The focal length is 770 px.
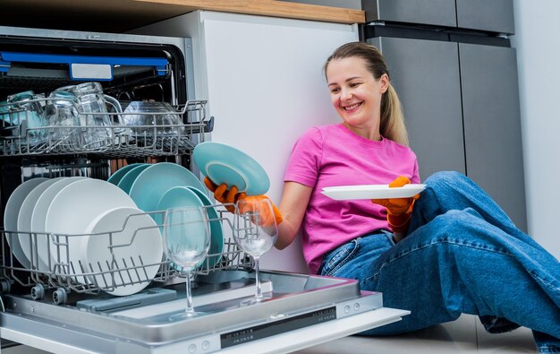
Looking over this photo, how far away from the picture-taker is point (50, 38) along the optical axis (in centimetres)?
167

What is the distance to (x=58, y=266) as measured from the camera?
1.44 m

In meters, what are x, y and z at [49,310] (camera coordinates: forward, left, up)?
(1.40, 0.42, -0.24)

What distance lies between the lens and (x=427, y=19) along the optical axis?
7.69ft

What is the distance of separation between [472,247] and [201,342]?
0.73 metres

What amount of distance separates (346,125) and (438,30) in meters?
0.54

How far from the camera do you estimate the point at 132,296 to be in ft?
4.98

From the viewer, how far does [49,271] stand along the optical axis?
1443 millimetres

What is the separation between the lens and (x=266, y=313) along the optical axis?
135 cm

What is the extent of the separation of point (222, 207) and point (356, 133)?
481mm

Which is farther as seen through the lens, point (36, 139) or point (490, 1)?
point (490, 1)

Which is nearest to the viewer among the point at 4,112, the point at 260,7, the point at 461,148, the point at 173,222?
the point at 173,222

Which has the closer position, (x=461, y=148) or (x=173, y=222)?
(x=173, y=222)

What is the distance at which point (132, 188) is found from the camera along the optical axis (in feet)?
5.71

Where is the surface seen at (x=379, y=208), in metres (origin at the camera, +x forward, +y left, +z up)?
(2.06, -0.27, -0.08)

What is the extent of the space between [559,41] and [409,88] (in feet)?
2.28

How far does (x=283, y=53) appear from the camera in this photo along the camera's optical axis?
206cm

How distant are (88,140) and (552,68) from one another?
5.67ft

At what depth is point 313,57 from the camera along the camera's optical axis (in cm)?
214

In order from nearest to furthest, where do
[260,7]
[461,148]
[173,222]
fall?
[173,222] → [260,7] → [461,148]

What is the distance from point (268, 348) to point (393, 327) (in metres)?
0.72

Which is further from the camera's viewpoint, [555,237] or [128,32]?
[555,237]

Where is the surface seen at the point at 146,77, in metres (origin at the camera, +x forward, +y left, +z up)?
(1.88, 0.32, 0.24)
